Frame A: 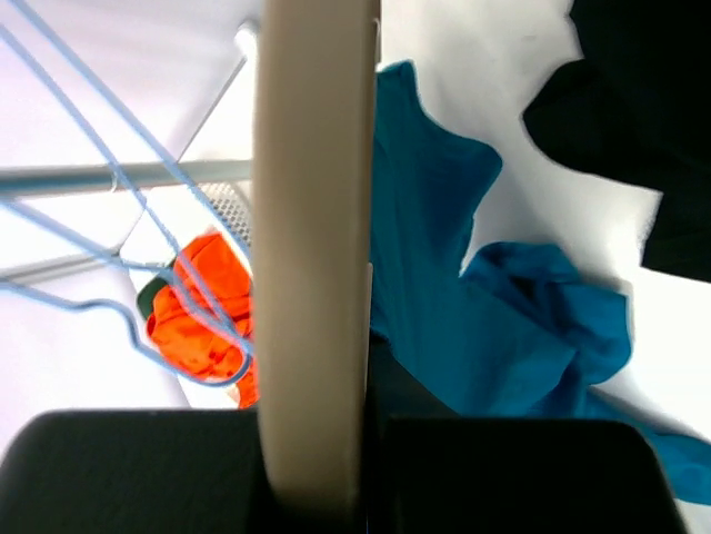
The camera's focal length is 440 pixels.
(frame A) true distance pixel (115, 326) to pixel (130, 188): 69 cm
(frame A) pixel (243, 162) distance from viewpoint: 48 cm
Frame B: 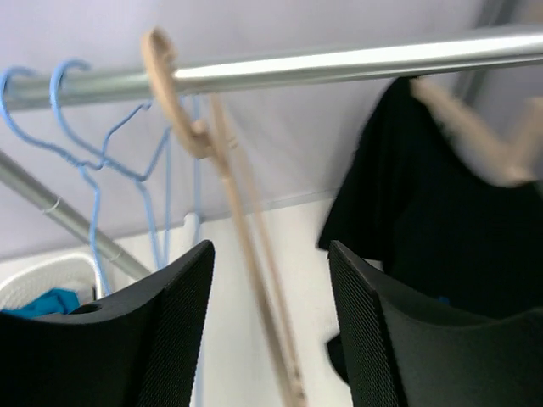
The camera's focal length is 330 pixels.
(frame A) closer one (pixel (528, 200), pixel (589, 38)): pixel (589, 38)
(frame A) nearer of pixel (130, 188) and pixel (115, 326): pixel (130, 188)
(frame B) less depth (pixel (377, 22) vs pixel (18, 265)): pixel (377, 22)
